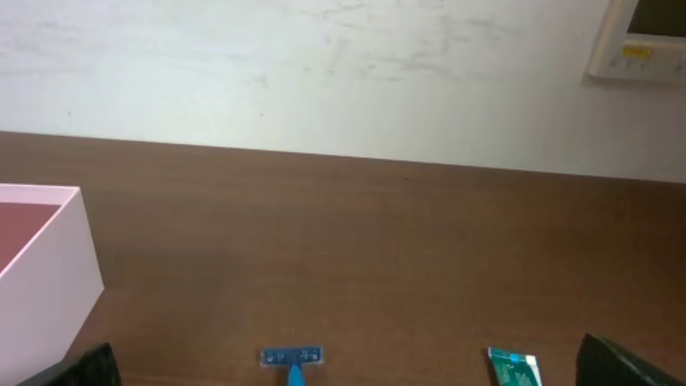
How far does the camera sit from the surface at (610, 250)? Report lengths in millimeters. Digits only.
473
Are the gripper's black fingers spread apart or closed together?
Open, spread apart
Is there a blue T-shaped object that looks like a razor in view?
Yes, a blue razor-like object is at the bottom of the view.
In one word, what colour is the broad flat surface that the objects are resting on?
Brown
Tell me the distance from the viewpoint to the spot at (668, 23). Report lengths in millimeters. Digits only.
555
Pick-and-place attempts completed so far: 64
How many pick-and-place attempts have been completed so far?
64 attempts
